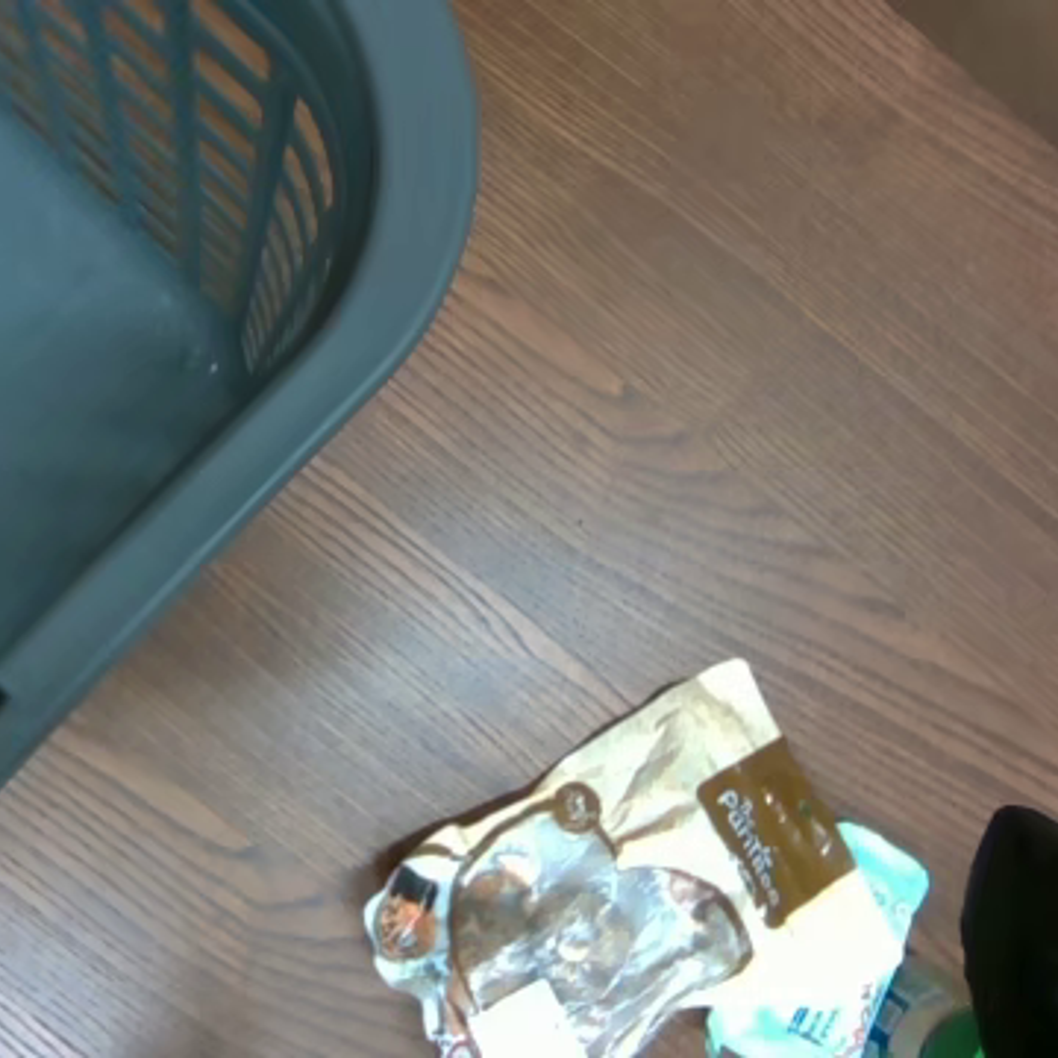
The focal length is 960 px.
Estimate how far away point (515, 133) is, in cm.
47.5
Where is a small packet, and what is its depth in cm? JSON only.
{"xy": [653, 894], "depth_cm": 44.1}
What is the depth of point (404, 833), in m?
0.451
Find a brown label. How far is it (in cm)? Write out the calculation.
Position in the image: (771, 818)
Edge pixels: (741, 762), (812, 894)
Size in the image = √((812 − 741)² + (894 − 762)²) = 150 px
True size ≈ 6.7 cm
Distance = focal length × true size ÷ size in the image = 960 × 6.7 ÷ 150 = 42.9 cm
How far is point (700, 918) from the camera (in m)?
0.439
